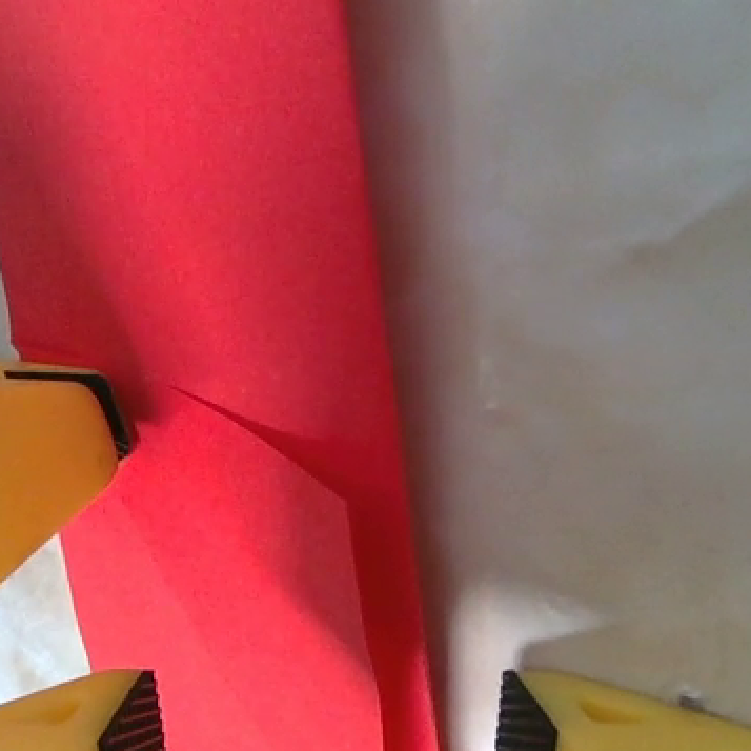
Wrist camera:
remaining stroke from the gripper tips to the red sheet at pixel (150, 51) (centimetres) = 4.0
left-right and up-down from the gripper axis to the red sheet (centimetres; count right and down as positive) = -2.2, -6.7
